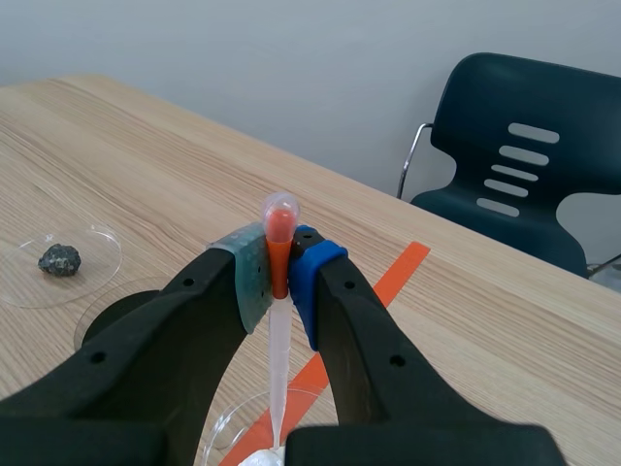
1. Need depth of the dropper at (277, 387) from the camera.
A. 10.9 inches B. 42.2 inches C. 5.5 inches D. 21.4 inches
C
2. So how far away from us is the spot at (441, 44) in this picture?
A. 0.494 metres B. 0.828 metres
B
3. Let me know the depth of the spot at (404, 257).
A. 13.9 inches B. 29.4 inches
A
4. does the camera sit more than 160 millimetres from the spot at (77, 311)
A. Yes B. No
A
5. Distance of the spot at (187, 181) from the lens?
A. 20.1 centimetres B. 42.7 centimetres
B
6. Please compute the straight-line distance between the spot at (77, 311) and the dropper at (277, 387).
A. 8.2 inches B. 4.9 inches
A
